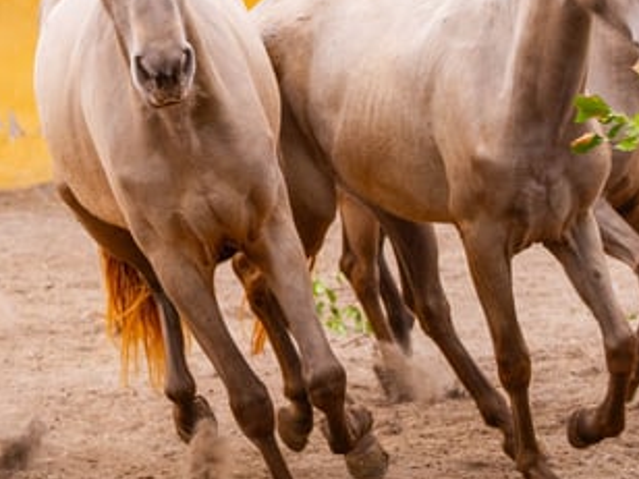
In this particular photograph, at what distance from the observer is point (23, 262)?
10.9 metres

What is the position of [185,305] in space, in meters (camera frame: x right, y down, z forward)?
(-0.38, 0.19, 5.34)

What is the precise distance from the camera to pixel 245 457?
6725 mm

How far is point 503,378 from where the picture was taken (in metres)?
5.67

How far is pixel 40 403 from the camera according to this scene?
7556 millimetres

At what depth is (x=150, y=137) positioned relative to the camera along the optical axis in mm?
5213

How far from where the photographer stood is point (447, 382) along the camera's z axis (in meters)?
7.41

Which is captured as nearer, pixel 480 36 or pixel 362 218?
pixel 480 36

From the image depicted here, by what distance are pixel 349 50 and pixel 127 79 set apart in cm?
126

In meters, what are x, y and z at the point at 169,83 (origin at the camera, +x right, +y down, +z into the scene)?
(-0.37, -0.39, 4.62)

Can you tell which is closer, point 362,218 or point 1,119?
point 362,218

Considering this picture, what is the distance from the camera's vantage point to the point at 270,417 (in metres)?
5.37

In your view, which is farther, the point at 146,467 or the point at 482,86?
the point at 146,467

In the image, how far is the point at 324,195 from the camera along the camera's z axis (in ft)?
21.5

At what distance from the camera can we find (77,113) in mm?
6006

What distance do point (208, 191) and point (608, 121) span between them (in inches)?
45.9

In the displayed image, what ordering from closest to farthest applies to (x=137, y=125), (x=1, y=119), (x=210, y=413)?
(x=137, y=125), (x=210, y=413), (x=1, y=119)

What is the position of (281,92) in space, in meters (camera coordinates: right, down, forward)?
(-0.14, -0.52, 6.56)

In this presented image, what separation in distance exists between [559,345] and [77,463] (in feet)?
8.17

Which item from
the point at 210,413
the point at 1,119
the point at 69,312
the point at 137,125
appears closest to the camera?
the point at 137,125

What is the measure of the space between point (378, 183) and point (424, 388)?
4.82 feet

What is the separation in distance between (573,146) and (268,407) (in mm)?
1164

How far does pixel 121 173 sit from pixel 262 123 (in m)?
0.43
